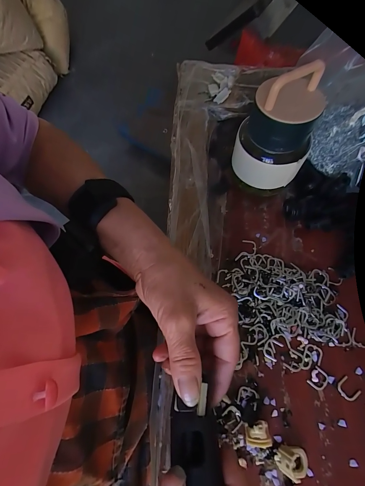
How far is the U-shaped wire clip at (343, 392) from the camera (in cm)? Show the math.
Opposite edges: (339, 380), (356, 399)
Physical size ≈ 2.4 cm
Size in the image = √((356 − 339)² + (399 − 380)²) = 25 px
Focal length ≈ 240 px
Depth = focal length × physical size / size in the image = 240 × 2.4 / 25 = 23.0 cm
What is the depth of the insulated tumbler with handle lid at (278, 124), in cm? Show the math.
Opposite edges: (316, 59), (269, 190)
Physical size ≈ 14.4 cm
Size in the image = √((316 − 269)² + (190 − 59)²) = 139 px
Depth = focal length × physical size / size in the image = 240 × 14.4 / 139 = 24.9 cm
